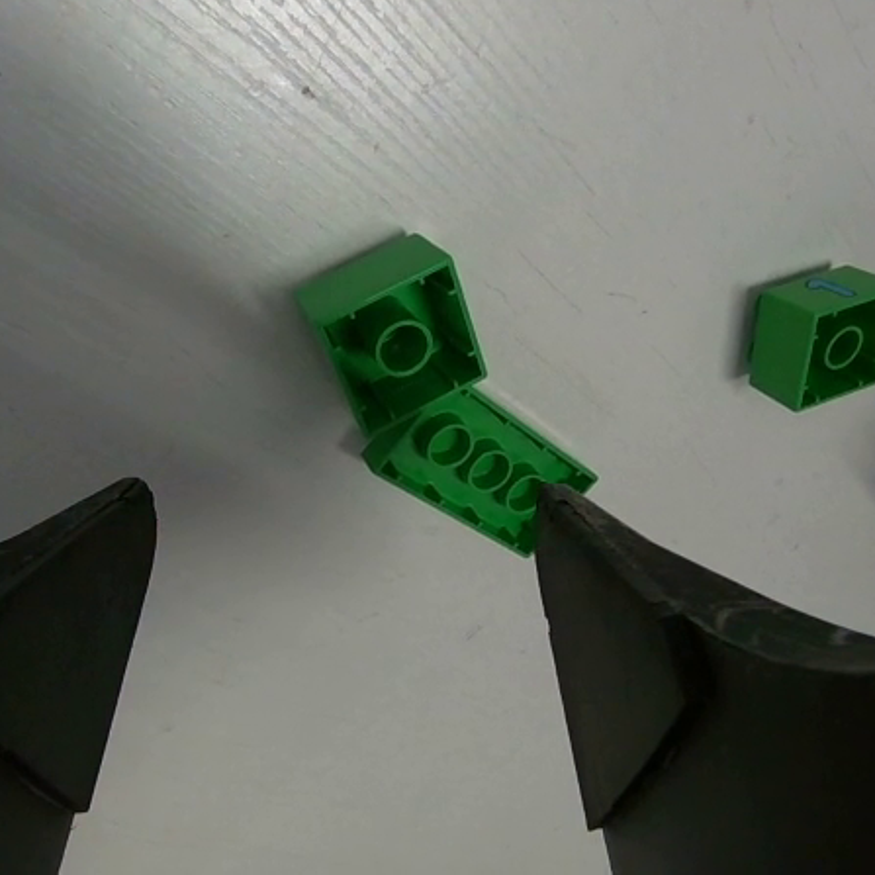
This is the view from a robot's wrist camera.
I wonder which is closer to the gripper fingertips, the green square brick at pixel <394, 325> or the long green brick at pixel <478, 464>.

That's the green square brick.

